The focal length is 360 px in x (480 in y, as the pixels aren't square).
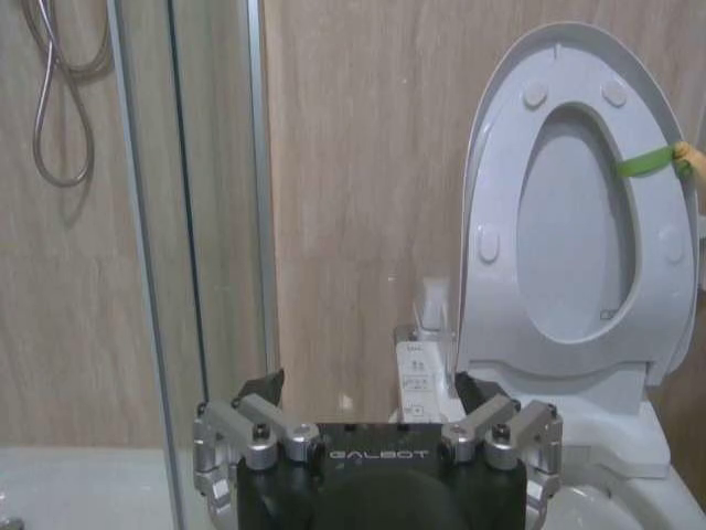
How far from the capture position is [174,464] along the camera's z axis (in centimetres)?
61.0

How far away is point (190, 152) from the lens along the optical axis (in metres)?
0.610

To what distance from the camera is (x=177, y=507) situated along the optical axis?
0.608 m

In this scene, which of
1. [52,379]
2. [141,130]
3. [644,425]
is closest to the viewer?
[141,130]

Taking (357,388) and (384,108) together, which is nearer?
(384,108)

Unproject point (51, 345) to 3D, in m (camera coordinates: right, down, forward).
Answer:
(-0.900, 0.165, 1.050)

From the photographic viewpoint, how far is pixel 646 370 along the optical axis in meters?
0.632

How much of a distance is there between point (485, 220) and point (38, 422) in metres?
1.341

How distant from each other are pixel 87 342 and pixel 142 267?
678 millimetres

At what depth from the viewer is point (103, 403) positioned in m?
1.070

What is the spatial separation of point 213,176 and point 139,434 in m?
0.722

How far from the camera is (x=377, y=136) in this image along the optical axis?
89.9cm

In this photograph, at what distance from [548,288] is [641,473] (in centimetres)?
28.6

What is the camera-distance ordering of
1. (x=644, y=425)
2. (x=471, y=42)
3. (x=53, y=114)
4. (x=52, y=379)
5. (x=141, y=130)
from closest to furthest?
(x=141, y=130) < (x=644, y=425) < (x=471, y=42) < (x=53, y=114) < (x=52, y=379)

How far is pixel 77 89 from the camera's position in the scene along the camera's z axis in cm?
91.9

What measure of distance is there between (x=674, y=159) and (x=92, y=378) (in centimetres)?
143.8

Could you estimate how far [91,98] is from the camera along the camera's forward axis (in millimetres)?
923

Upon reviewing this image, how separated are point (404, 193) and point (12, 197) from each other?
1.065 metres

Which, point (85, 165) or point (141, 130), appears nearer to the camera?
point (141, 130)

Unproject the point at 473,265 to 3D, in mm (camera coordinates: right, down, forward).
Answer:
(191, -6, 584)

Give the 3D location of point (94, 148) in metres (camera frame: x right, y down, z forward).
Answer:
(-0.699, -0.243, 0.948)

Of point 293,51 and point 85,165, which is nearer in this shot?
point 293,51

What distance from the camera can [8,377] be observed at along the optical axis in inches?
41.93
